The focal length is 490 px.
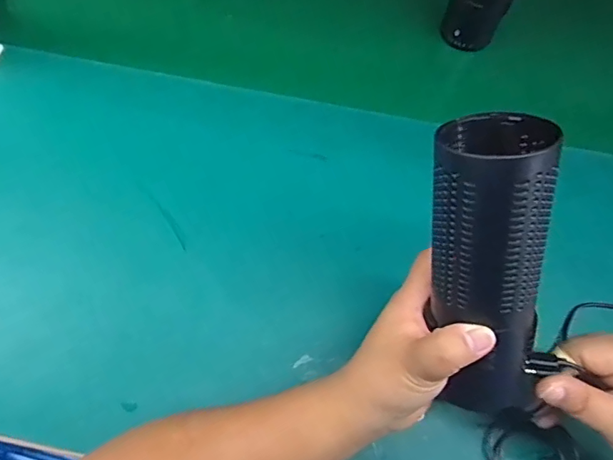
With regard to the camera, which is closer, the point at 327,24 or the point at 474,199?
the point at 474,199

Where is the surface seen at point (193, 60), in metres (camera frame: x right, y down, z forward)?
(-0.152, -0.227, 0.659)

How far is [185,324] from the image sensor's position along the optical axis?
1.319 ft

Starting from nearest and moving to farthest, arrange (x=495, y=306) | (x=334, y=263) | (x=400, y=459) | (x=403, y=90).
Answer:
(x=495, y=306)
(x=400, y=459)
(x=334, y=263)
(x=403, y=90)

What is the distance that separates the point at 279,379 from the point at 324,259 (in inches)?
4.20

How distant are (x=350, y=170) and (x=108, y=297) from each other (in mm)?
237

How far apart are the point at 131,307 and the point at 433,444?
10.49 inches

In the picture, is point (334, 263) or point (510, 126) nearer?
point (510, 126)

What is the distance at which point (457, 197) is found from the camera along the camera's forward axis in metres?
0.23

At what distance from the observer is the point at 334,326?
1.326 feet

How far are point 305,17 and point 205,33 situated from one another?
146 millimetres

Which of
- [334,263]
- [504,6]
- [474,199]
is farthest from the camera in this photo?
[504,6]

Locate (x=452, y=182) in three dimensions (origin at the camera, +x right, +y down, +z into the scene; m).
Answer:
(0.066, -0.021, 0.226)

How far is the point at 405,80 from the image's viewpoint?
0.64 m

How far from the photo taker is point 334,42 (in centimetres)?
68.7

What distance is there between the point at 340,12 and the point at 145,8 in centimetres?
25.4

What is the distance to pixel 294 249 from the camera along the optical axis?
1.392 feet

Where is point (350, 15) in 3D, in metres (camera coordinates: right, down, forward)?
(0.057, -0.285, 0.658)

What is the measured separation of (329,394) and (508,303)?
0.13m

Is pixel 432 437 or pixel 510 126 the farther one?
pixel 432 437

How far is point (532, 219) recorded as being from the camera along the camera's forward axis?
0.734 ft

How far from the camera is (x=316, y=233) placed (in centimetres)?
42.7

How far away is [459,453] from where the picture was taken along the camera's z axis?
375 mm
